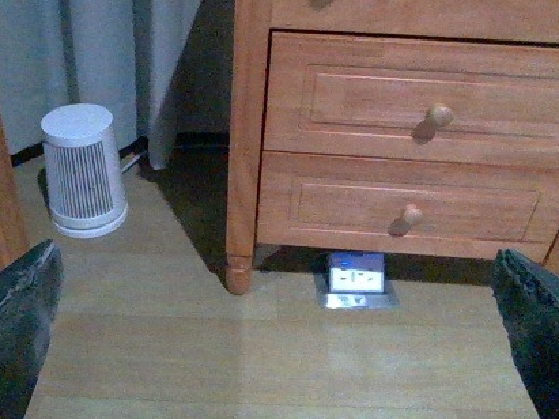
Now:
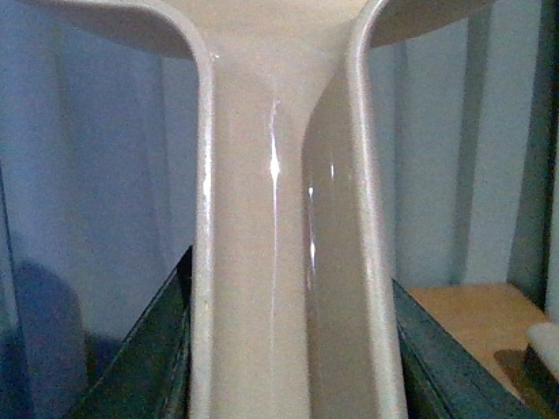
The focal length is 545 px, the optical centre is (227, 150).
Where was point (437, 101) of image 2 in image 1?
out of view
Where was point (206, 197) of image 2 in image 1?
moved
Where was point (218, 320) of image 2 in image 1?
moved
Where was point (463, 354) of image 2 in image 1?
on the gripper
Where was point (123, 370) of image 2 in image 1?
on the gripper
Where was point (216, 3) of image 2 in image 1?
out of view
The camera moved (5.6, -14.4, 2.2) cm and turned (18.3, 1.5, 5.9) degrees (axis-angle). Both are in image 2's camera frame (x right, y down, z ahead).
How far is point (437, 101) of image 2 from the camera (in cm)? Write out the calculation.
In image 1: out of view, so can't triangulate
Estimated depth ≈ 66.7 cm
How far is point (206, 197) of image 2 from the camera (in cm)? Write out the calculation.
In image 1: it moved, so can't triangulate
Estimated depth ≈ 8.1 cm
